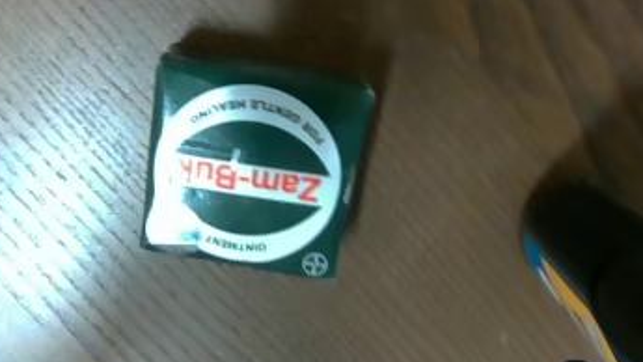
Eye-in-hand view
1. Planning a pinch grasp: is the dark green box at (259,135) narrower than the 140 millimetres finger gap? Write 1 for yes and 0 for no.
1
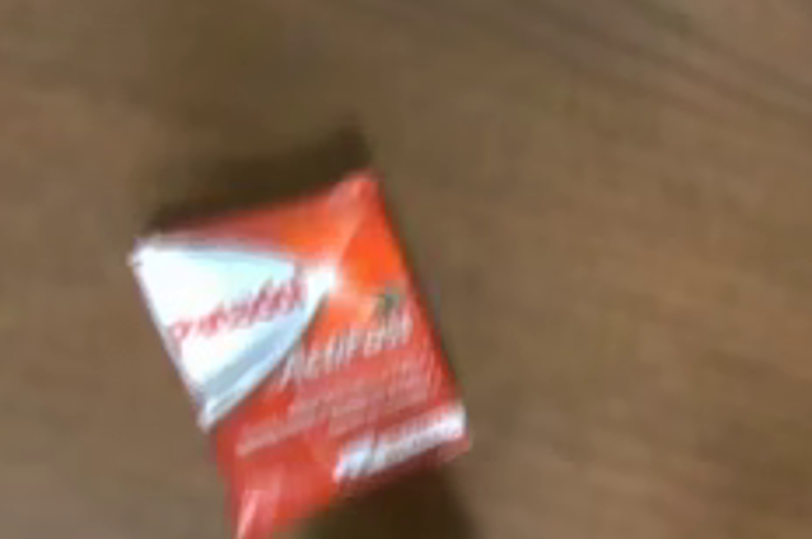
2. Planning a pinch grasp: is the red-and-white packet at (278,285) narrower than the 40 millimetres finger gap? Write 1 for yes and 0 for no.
0
